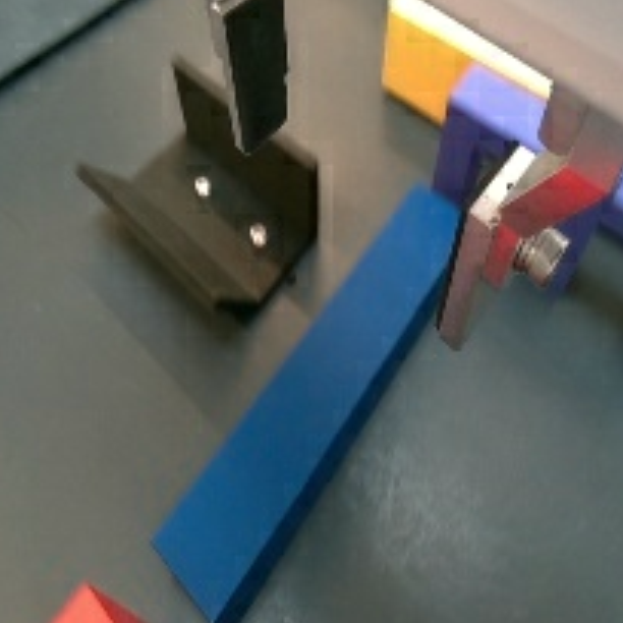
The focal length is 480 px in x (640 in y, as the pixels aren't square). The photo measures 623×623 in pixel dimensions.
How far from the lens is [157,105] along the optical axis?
0.366 meters

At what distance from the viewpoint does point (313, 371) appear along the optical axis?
225 mm

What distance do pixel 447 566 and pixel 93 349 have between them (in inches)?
8.23

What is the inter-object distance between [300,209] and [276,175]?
0.022m

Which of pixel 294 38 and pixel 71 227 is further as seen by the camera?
pixel 294 38

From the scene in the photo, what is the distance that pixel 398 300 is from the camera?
0.241 metres

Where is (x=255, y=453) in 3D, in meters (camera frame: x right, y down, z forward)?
(-0.024, 0.047, 0.209)

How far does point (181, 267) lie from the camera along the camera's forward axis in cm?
25.1

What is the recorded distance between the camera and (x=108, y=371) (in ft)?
0.880

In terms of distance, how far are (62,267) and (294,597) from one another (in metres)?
0.207

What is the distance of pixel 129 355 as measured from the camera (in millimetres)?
272

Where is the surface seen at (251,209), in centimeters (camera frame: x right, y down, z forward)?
(-3.8, -5.0, 31.0)

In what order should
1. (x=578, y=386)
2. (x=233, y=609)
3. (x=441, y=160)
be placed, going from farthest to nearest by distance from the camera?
(x=441, y=160)
(x=578, y=386)
(x=233, y=609)

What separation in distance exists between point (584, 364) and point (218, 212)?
23.0 cm

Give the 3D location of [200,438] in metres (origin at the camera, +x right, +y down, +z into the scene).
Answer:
(-0.058, 0.050, 0.250)

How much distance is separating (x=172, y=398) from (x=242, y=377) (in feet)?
0.127

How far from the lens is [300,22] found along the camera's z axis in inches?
16.09

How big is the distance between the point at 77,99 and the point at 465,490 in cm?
34.8

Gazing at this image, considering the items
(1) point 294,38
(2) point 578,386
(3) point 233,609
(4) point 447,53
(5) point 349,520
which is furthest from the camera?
(1) point 294,38

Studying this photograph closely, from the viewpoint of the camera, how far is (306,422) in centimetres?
21.4

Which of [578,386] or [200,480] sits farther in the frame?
[578,386]

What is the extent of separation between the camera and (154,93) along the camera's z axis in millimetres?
372

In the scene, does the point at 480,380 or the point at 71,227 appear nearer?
the point at 480,380
